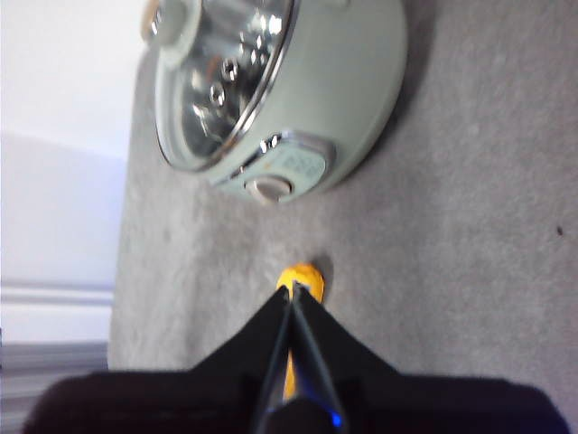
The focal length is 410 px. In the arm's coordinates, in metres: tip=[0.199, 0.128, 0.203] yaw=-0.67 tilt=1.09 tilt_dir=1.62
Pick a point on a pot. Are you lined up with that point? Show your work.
Pot: pixel (353, 90)
Where the gripper would land if it went straight down: (544, 330)
Gap right in the picture: about -0.069 m
Gap up in the picture: about 0.175 m
Picture right, in the arm's axes = (cos(yaw), sin(yaw)) = (cos(-0.67), sin(-0.67)) = (0.784, -0.621)
Picture up, in the arm's axes = (-sin(yaw), cos(yaw)) = (0.621, 0.784)
Move = gap right * picture right + gap up * picture up = -0.069 * (0.784, -0.621) + 0.175 * (0.621, 0.784) = (0.055, 0.180) m
New position = tip + move = (0.199, 0.128) + (0.055, 0.180) = (0.254, 0.308) m
Distance to move = sqrt(0.055^2 + 0.180^2) = 0.188 m
Lined up (within 0.02 m)? 0.188 >= 0.02, so no
